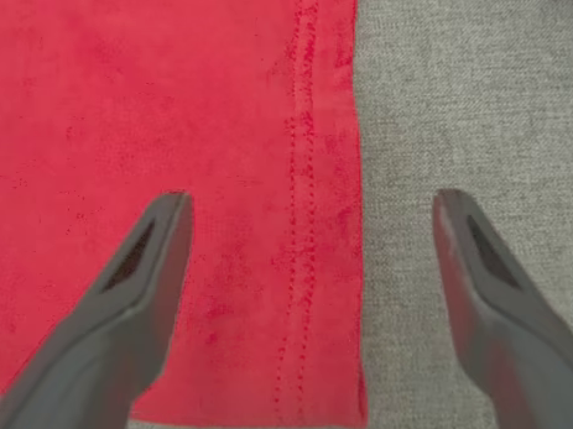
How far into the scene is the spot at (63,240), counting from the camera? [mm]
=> 164 mm
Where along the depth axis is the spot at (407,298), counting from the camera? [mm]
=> 152 mm
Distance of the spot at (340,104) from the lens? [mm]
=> 162 mm
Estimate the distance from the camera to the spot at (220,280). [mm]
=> 153 mm
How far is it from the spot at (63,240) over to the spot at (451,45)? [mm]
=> 119 mm
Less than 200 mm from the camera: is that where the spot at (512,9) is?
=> Yes
